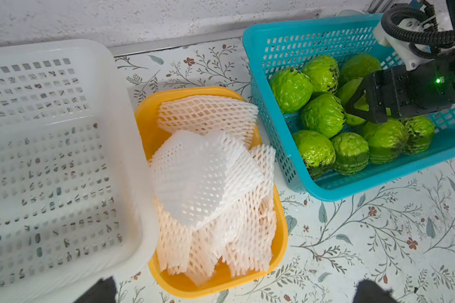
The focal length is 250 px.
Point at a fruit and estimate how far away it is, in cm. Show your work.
Location: (290, 83)
Edge pixels: (284, 69), (301, 107)
Span in the image = √((301 - 284)² + (107 - 69)²) = 42 px
Physical span ≈ 6.5 cm
Depth = focal length · physical span / span in the image = 250 · 6.5 / 42 = 38.7 cm
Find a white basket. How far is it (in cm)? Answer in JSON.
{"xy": [23, 193], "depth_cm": 32.0}
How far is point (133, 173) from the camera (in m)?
0.260
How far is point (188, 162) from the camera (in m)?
0.260
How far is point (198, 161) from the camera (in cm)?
26.5
